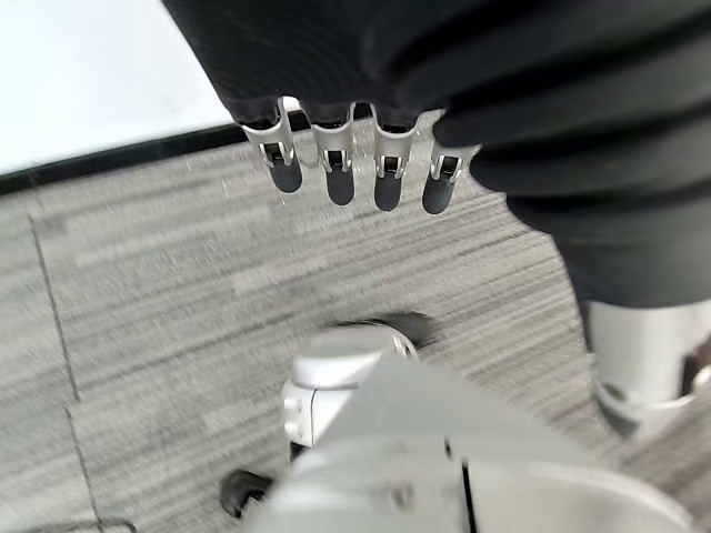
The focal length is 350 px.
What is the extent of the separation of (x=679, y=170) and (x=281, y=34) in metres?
0.072

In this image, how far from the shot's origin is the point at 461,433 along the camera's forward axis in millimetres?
139

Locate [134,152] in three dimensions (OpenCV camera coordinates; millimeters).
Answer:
(-391, -229, 598)

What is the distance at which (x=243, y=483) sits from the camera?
0.517 m

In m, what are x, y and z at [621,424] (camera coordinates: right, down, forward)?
(0.083, 0.045, 0.112)

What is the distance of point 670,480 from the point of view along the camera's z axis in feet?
2.212

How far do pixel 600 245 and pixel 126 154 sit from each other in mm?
724

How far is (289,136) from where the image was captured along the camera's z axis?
0.484ft

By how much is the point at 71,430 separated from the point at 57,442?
0.90 inches

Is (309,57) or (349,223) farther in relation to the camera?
(349,223)

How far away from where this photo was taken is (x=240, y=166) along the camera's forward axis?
63.2 cm

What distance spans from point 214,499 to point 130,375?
22.5cm

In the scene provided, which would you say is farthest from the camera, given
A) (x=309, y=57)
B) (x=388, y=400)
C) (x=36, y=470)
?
(x=36, y=470)

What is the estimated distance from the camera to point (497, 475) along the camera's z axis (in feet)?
0.388

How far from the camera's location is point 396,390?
17.7 centimetres

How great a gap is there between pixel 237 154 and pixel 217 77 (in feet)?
2.036

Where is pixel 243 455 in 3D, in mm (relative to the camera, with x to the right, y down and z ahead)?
(-184, 263, 538)

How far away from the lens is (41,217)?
0.551m

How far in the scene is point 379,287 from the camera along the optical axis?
636 millimetres

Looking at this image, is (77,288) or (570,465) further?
(77,288)

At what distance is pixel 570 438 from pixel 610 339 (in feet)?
2.284

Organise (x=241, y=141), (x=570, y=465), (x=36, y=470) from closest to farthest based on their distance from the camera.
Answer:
(x=570, y=465), (x=36, y=470), (x=241, y=141)

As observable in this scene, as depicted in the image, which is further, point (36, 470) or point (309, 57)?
point (36, 470)
